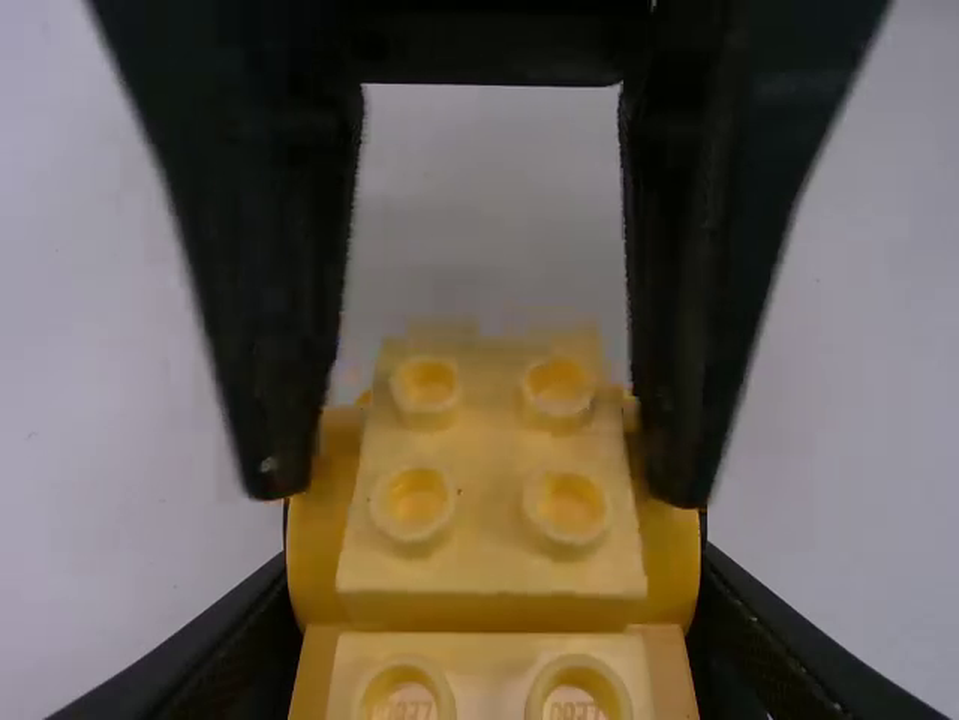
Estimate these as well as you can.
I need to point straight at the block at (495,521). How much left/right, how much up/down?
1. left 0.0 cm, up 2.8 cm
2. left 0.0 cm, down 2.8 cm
1
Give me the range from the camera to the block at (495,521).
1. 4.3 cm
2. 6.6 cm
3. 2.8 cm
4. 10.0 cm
2
